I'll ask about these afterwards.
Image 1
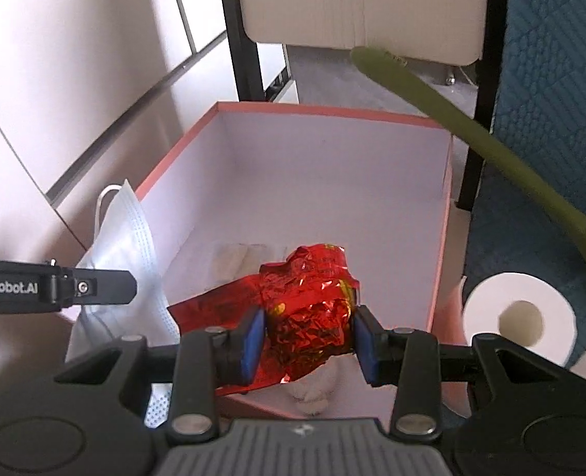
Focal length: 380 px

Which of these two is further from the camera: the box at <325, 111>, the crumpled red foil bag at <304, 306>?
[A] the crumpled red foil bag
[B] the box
B
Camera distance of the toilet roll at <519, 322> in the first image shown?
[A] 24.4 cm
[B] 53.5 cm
A
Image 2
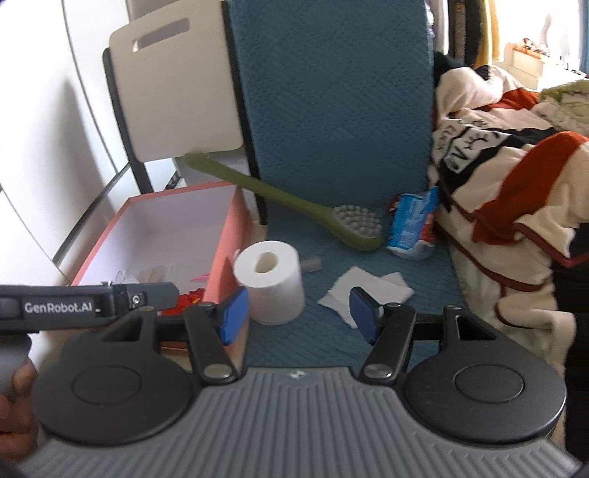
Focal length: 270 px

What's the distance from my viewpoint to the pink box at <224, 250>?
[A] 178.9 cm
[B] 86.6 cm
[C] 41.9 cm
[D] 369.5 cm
C
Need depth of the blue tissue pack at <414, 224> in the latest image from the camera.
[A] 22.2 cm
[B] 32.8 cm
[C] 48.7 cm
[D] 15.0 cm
C
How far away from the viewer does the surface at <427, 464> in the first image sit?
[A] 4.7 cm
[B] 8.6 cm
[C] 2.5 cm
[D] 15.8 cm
A
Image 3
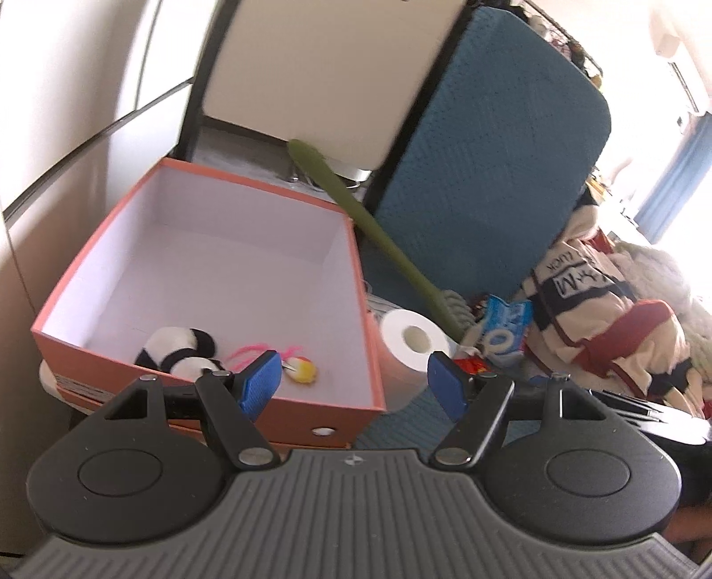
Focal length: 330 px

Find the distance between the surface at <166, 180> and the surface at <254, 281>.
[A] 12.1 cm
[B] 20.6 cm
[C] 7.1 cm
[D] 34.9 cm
B
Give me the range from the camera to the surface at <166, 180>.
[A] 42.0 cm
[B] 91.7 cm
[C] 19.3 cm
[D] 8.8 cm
A
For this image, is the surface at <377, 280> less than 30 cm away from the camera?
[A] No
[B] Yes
A
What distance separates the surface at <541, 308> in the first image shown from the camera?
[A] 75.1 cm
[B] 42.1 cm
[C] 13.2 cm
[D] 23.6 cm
D
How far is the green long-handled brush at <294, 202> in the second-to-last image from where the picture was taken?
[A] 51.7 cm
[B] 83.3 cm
A
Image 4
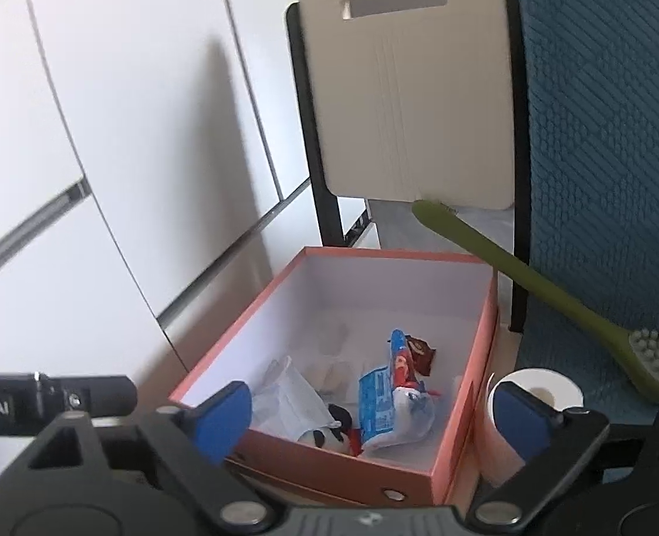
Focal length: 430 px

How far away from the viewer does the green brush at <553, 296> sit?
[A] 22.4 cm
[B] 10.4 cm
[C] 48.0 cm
C
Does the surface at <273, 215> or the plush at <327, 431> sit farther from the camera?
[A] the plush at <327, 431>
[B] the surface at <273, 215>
B
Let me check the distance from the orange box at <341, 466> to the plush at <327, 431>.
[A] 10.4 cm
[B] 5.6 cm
A
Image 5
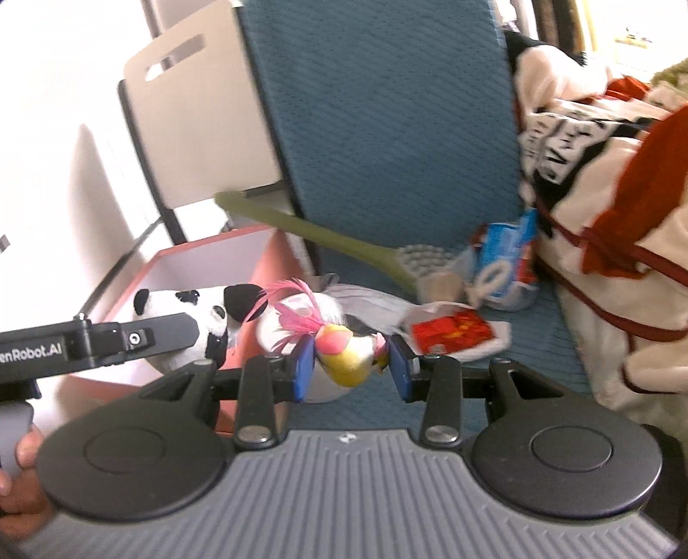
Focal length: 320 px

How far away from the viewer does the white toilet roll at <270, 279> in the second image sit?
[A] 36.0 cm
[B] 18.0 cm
A
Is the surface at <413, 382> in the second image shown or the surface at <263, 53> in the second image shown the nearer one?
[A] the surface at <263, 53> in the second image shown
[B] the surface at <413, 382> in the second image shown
B
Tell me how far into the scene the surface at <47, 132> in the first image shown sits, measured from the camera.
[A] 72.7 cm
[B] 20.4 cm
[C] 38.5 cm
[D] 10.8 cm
C
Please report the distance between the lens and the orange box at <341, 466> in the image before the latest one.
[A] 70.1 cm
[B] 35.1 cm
B
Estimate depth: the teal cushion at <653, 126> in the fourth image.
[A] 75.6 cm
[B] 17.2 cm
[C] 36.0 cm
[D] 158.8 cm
C
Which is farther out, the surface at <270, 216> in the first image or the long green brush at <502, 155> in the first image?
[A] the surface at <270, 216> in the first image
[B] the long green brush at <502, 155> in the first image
A
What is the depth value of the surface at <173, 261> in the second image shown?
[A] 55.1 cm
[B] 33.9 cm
A
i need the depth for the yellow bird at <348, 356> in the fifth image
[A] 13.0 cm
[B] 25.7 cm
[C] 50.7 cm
A
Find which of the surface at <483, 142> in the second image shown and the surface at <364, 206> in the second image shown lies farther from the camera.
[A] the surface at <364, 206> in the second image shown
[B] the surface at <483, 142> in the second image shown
A
